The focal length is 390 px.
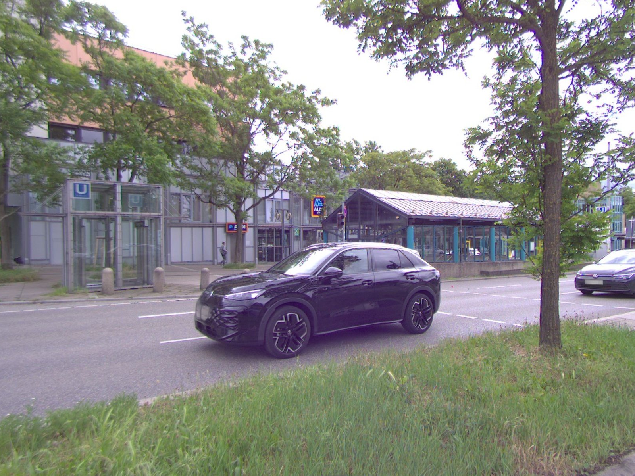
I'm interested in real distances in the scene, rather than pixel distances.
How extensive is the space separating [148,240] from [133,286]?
2705 mm

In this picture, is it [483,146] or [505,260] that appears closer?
[483,146]

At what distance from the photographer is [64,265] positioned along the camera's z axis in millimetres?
13230

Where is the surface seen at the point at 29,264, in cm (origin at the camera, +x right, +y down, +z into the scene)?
(-1414, 128, 1989)

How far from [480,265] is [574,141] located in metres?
18.8

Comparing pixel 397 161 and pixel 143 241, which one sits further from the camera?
pixel 397 161

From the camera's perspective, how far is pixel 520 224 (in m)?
4.69

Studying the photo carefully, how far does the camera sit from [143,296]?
40.0 feet

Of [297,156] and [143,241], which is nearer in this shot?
[143,241]

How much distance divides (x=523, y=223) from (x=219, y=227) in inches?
1080

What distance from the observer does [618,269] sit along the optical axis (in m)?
11.5

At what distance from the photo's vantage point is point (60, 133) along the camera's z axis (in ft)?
98.7

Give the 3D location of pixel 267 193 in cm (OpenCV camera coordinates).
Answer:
(-336, -290, 2660)

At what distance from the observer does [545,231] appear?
4.21 m

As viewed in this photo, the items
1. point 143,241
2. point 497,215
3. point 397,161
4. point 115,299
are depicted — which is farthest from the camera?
point 397,161

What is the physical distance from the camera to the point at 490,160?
458cm

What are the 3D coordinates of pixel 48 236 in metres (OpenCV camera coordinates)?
(-16.15, -0.09, 24.25)

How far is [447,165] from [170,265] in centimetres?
5361

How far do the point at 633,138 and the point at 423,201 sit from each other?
58.2ft

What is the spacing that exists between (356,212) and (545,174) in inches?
675

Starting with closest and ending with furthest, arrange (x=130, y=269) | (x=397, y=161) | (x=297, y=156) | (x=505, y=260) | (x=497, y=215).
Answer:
(x=497, y=215) < (x=130, y=269) < (x=505, y=260) < (x=297, y=156) < (x=397, y=161)

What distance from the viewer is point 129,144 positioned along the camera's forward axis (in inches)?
604

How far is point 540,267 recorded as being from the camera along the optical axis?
4280mm
